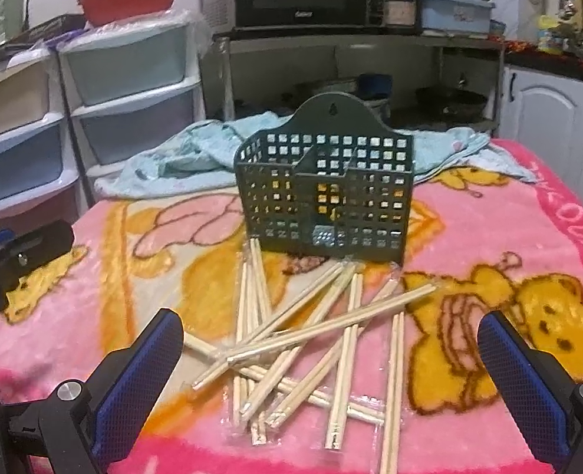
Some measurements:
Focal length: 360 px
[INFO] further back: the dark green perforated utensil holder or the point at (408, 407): The dark green perforated utensil holder.
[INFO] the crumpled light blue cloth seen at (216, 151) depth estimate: 60 cm.
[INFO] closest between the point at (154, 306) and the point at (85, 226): The point at (154, 306).
